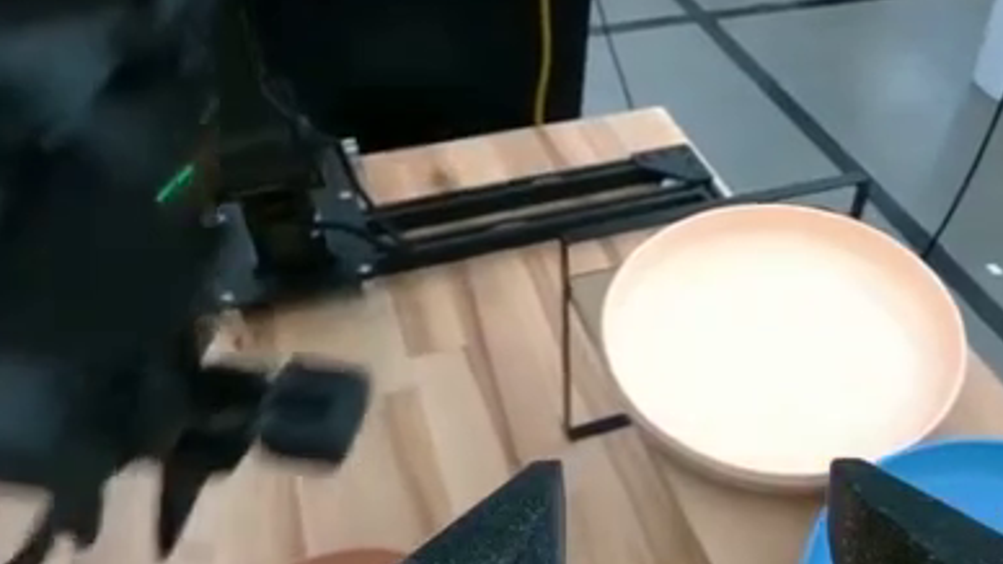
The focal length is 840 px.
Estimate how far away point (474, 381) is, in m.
0.64
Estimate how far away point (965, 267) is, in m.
2.17
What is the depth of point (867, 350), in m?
0.48
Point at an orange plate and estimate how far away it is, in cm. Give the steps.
Pixel: (784, 337)
Edges: (631, 409), (929, 270)
Apparent size = √((929 - 631)² + (409 - 270)²) = 329 px
Real size ≈ 18.6 cm
Depth = focal length · real size / apparent size = 840 · 18.6 / 329 = 47.5 cm
